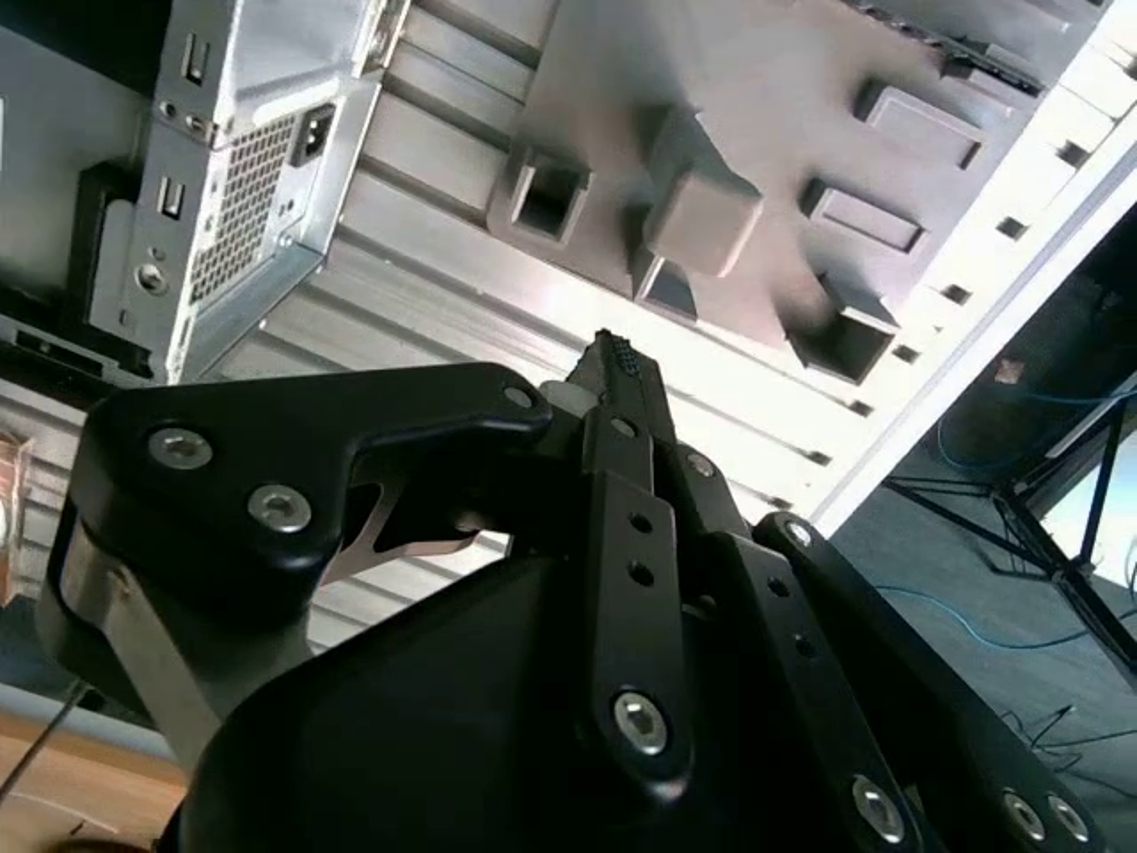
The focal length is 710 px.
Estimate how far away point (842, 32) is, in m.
0.303
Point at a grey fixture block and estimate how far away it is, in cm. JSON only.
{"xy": [890, 111], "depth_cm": 30.9}
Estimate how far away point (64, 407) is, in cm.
42.5
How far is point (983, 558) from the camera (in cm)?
153.9
